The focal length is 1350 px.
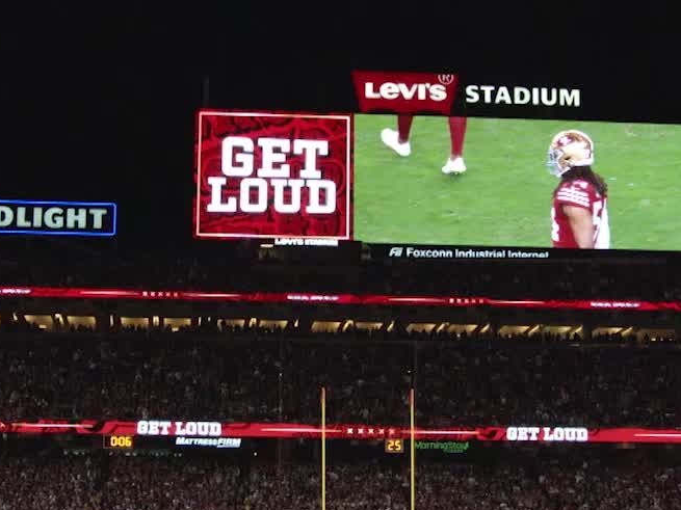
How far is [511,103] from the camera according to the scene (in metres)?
48.7

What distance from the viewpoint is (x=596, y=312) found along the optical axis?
53.7 meters

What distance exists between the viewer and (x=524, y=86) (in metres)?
49.0

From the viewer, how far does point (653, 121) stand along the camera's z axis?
4890cm

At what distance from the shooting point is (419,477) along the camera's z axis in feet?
167

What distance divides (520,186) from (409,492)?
12.1 meters

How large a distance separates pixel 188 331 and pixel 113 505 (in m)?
8.59

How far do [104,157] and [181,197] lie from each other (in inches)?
152

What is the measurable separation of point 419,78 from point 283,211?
6790 millimetres

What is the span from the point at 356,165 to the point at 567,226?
7699mm

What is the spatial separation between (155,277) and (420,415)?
11796 millimetres

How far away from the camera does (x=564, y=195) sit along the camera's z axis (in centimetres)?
4752

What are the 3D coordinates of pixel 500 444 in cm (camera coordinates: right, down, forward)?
(643, 760, 5405)

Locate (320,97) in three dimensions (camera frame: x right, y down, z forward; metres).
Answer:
(-0.73, -5.84, 49.83)

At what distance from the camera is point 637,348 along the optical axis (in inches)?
2139

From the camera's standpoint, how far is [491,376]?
53.8m

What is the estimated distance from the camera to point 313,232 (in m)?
47.3

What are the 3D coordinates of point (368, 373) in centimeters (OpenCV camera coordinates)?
(111, 471, 5340)
